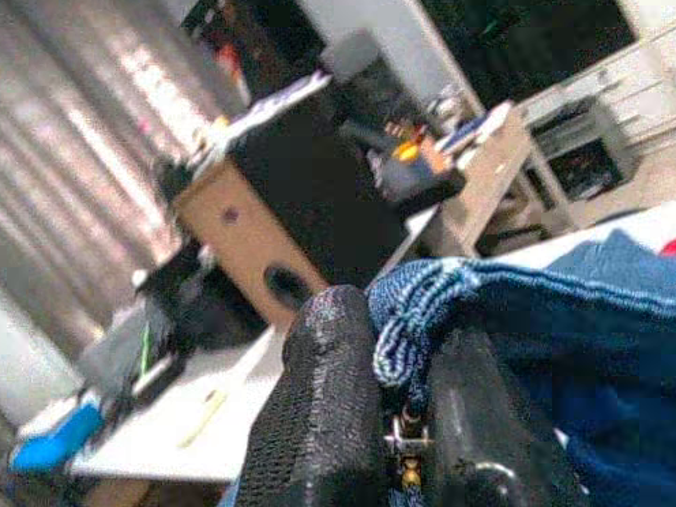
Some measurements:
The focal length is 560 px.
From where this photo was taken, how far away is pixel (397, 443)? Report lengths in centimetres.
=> 6.8 centimetres
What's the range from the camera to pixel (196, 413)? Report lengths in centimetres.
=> 95.1 centimetres
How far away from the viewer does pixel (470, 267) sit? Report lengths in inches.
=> 3.1 inches
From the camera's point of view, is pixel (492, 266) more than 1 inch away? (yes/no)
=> Yes
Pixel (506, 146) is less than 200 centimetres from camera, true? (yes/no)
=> Yes
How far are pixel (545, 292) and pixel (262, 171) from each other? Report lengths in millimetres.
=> 823 millimetres
